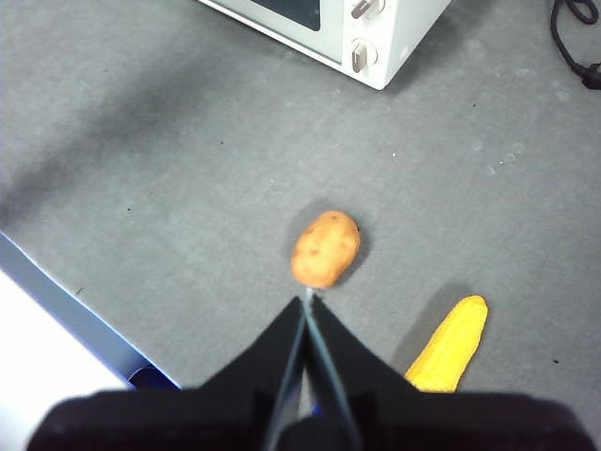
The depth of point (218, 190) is 537 mm.
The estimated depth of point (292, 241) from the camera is 507 mm.
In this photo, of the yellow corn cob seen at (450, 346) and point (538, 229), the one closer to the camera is the yellow corn cob seen at (450, 346).
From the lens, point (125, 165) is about 557 mm away.
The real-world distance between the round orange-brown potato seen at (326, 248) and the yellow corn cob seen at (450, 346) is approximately 154 mm.
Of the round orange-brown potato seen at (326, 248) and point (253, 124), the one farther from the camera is point (253, 124).
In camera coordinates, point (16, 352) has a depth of 471 mm.
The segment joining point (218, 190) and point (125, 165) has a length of 129 mm.
